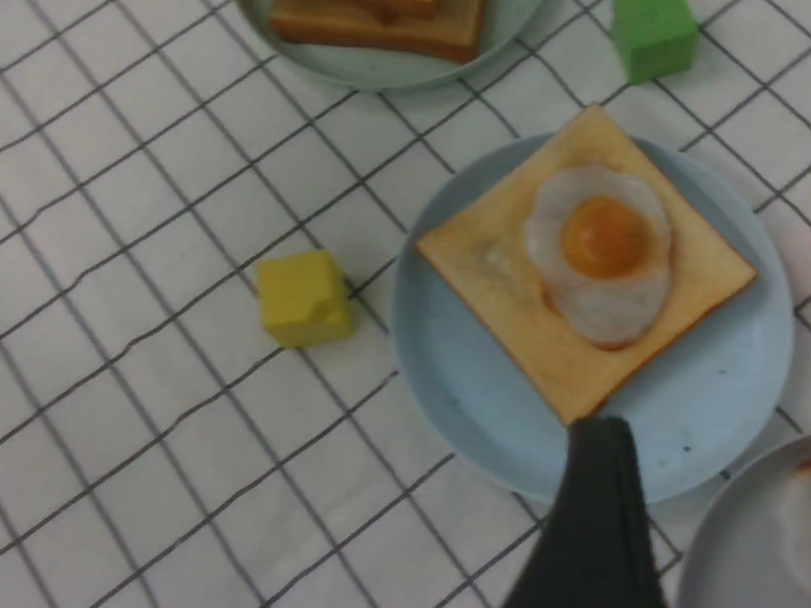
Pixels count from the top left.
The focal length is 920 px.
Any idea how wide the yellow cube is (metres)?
0.040 m
